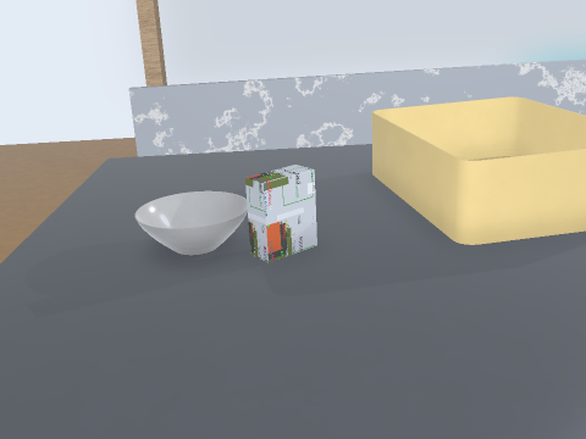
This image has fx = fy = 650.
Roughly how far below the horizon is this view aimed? Around 20°.
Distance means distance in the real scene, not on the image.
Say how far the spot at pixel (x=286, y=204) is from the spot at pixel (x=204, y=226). Around 17.0 centimetres.
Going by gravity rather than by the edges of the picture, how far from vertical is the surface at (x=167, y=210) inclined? Around 36°.
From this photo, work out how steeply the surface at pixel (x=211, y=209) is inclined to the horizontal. Around 51°.
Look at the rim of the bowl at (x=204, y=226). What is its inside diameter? Around 15.9 centimetres.
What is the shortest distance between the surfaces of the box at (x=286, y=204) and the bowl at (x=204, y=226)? Around 1.0 centimetres.
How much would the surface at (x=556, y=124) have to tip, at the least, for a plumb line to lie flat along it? Around 0°.
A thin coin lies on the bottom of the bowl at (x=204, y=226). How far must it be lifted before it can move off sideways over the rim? Around 5.4 centimetres.
